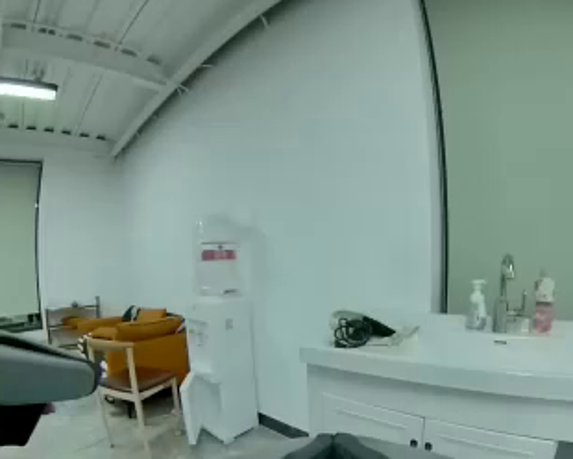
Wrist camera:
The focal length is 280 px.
Which object, the spot at (361,184) or the spot at (241,145), has more distance to the camera? Format: JSON -> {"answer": "spot at (241,145)"}
Say the depth of the spot at (350,261). In m, please. Round it. Format: JSON -> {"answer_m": 1.2}
Tell me how far into the scene the spot at (363,415) sits, measured from the camera. In m, please. Round it. Format: JSON -> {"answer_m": 0.6}
What's the range from the camera to the spot at (137,367)? In m, please. Round it. Format: JSON -> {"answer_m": 1.7}
Judging by depth only, is the spot at (263,128) nearer to the viewer than the spot at (381,115)? Format: JSON -> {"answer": false}
Find the real distance, not the image one, between the spot at (363,415) and the spot at (241,145). In m, please. Round it. Format: JSON -> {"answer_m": 1.7}
How much is the distance from the spot at (381,115) to the spot at (137,367)? In m, please. Round it. Format: JSON -> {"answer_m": 2.1}
Between the spot at (263,128) and the spot at (350,261), what's the distance? In m, please. Round it. Format: JSON -> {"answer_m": 1.0}
